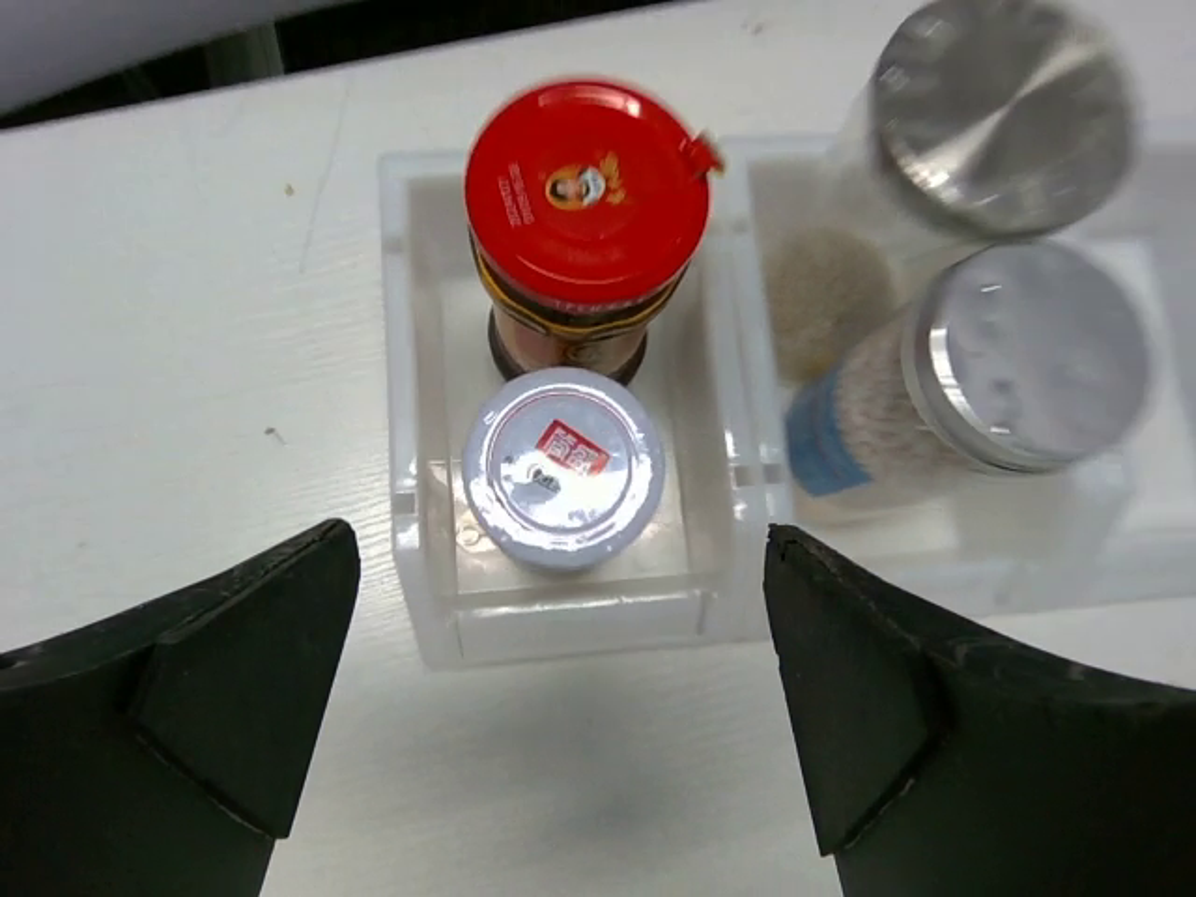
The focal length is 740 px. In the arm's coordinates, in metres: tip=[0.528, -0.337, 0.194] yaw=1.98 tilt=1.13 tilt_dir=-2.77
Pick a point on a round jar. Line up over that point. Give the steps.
Round jar: at (587, 191)
Where the gripper would land: (544, 568)
Gap right in the picture ≈ 0.007 m
Gap up in the picture ≈ 0.095 m
Picture right, in the arm's axes = (cos(yaw), sin(yaw)) = (cos(1.98), sin(1.98)) = (-0.398, 0.917)
Picture up, in the arm's axes = (-sin(yaw), cos(yaw)) = (-0.917, -0.398)
Move = gap right · picture right + gap up · picture up = 0.007 · (-0.398, 0.917) + 0.095 · (-0.917, -0.398) = (-0.090, -0.031) m
New position = tip + move = (0.528, -0.337) + (-0.090, -0.031) = (0.438, -0.368) m
Distance to move = √((-0.090)² + (-0.031)²) = 0.095 m
Lined up already (within 0.02 m)? 0.095 ≥ 0.02, so no
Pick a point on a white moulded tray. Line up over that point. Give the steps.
White moulded tray: at (1097, 533)
Where the gripper would land: (544, 568)
Gap right in the picture ≈ 0.205 m
Gap up in the picture ≈ 0.019 m
Picture right, in the arm's axes = (cos(yaw), sin(yaw)) = (cos(1.98), sin(1.98)) = (-0.398, 0.917)
Picture up, in the arm's axes = (-sin(yaw), cos(yaw)) = (-0.917, -0.398)
Move = gap right · picture right + gap up · picture up = 0.205 · (-0.398, 0.917) + 0.019 · (-0.917, -0.398) = (-0.099, 0.180) m
New position = tip + move = (0.528, -0.337) + (-0.099, 0.180) = (0.429, -0.157) m
Distance to move = √((-0.099)² + 0.180²) = 0.205 m
Lined up already (within 0.02 m)? 0.205 ≥ 0.02, so no
